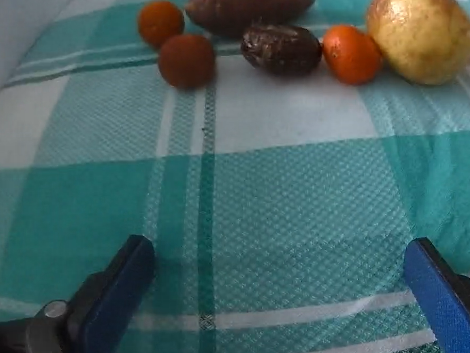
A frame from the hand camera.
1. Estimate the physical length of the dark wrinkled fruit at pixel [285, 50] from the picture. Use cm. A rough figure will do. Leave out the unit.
4
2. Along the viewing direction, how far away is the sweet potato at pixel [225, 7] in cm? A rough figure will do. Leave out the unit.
18
